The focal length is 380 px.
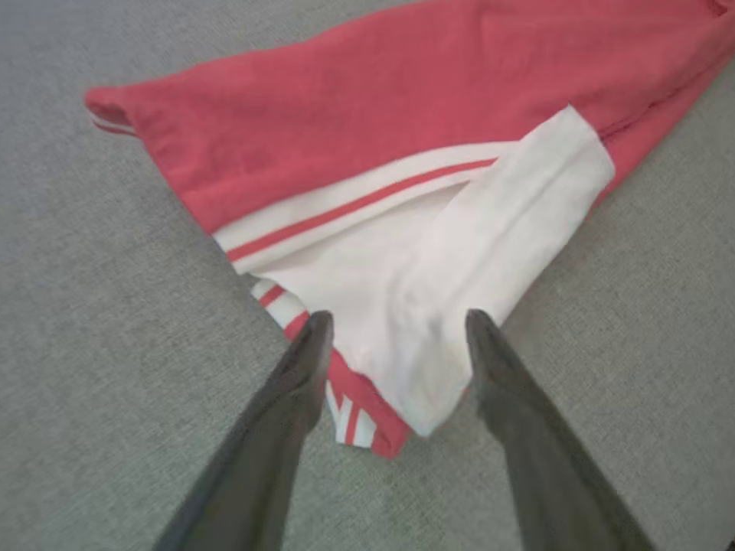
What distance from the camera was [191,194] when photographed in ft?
0.404

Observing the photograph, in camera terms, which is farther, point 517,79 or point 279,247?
point 517,79

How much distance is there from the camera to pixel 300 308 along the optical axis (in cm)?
13.4

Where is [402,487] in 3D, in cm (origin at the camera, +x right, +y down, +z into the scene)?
(1.2, 7.4, 12.7)

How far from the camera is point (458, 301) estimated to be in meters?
0.130

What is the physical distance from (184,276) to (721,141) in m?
0.290

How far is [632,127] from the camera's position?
17.7 cm

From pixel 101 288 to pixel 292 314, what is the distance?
0.235ft

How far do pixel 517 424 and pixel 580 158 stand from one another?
123 millimetres

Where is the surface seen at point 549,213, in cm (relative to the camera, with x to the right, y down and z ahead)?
(7.1, -2.5, 14.3)

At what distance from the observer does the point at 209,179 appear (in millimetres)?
127

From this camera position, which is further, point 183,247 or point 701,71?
point 701,71

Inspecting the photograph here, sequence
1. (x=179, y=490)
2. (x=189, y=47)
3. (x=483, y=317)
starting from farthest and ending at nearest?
(x=189, y=47)
(x=179, y=490)
(x=483, y=317)

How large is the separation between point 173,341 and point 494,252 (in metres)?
0.120

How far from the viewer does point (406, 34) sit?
0.155 metres

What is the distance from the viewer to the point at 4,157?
16.2 centimetres

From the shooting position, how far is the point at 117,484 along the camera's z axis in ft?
0.394
